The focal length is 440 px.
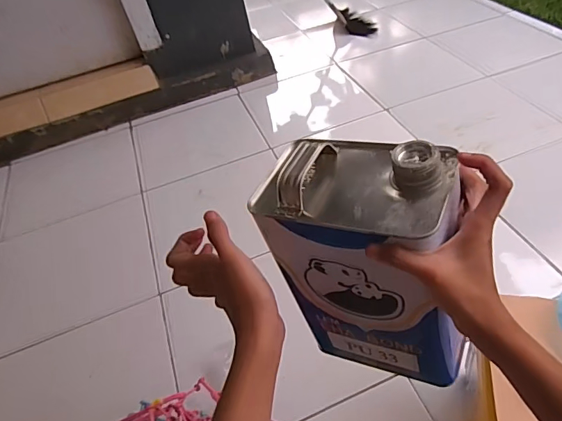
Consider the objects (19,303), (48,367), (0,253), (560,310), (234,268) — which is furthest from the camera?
(0,253)

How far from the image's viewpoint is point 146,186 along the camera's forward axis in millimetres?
1284

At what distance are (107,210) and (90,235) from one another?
0.279 ft

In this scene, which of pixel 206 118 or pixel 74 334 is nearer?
pixel 74 334

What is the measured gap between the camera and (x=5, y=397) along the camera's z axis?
0.869m

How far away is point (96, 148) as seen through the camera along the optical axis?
4.759 feet

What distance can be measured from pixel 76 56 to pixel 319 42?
37.48 inches

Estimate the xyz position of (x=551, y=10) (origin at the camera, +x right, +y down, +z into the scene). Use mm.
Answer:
(1332, -990, 2053)

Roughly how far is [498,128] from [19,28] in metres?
1.535

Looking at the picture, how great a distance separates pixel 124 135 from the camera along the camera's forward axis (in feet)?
4.869

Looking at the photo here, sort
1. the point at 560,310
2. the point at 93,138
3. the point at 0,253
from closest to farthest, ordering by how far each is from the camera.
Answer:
the point at 560,310, the point at 0,253, the point at 93,138

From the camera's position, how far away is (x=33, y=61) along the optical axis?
153.6 cm

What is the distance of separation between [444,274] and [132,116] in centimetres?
145.0

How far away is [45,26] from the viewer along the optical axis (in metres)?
1.514

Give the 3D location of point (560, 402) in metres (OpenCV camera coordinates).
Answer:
(0.189, 0.130, 0.286)

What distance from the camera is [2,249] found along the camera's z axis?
3.928 feet

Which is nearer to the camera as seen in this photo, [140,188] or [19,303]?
[19,303]

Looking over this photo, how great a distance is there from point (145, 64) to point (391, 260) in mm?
1442

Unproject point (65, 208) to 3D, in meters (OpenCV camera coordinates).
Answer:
(-0.588, -0.006, 1.289)

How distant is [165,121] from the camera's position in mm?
1568

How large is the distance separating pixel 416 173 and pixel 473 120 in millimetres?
1103

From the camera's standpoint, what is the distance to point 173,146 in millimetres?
1447

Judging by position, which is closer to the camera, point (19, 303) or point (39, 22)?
point (19, 303)
